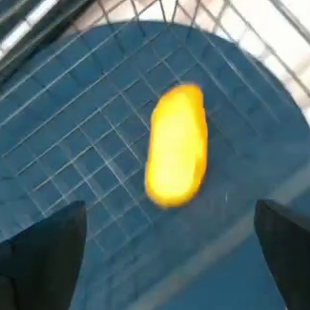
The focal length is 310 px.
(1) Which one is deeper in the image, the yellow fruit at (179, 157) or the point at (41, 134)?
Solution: The point at (41, 134) is further away.
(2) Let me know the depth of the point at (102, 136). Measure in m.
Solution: About 0.342m.
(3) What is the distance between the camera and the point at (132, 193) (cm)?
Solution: The camera is 33.4cm from the point at (132, 193).
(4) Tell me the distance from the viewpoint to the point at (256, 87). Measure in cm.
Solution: The point at (256, 87) sits about 34.0cm away.
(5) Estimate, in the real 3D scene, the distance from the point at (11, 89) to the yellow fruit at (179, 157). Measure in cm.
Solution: About 21.3cm.
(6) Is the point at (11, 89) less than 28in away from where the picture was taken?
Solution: yes
